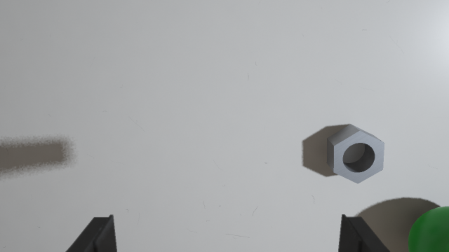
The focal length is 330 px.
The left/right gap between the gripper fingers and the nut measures 9.1 centimeters right.
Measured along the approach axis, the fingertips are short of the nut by 11.5 centimeters.
